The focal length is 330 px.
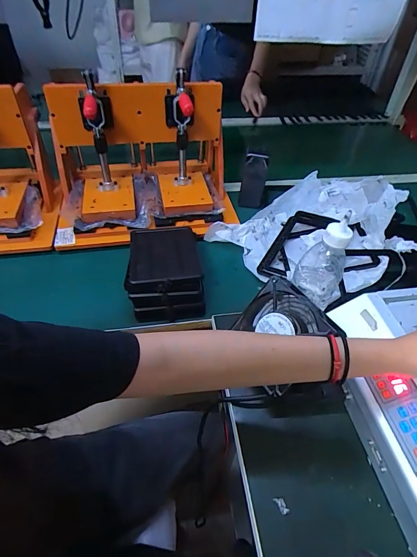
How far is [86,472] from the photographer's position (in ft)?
1.587

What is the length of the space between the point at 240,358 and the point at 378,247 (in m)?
0.412

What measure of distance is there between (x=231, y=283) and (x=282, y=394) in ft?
0.789

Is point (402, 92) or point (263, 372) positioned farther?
point (402, 92)

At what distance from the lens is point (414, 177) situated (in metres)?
0.954

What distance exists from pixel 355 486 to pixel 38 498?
40.5cm

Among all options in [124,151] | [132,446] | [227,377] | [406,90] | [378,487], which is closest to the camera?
[227,377]

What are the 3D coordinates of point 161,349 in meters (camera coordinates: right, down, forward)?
(-0.046, 0.070, 0.330)

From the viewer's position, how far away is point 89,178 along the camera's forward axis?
75.5cm

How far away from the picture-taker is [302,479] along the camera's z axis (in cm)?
38.5

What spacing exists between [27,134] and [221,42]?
1.172 meters

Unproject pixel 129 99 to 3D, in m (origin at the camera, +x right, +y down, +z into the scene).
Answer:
(-0.148, -0.335, 0.625)

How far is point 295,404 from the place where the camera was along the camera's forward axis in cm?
44.1

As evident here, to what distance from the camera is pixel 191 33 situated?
5.597 feet

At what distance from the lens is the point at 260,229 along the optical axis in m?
0.702

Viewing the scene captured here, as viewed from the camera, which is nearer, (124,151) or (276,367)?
(276,367)

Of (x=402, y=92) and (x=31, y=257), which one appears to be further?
(x=402, y=92)

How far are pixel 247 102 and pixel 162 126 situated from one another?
729 millimetres

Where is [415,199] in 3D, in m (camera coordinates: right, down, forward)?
(0.527, -0.201, 0.846)

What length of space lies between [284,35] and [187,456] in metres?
0.841

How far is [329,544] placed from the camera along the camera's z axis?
0.346m

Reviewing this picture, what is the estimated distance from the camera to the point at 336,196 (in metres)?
0.666

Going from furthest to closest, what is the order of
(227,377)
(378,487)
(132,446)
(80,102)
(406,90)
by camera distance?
1. (406,90)
2. (80,102)
3. (132,446)
4. (378,487)
5. (227,377)
